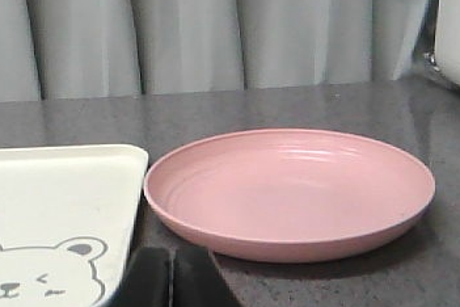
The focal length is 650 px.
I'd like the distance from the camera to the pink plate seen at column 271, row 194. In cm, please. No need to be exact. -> 48
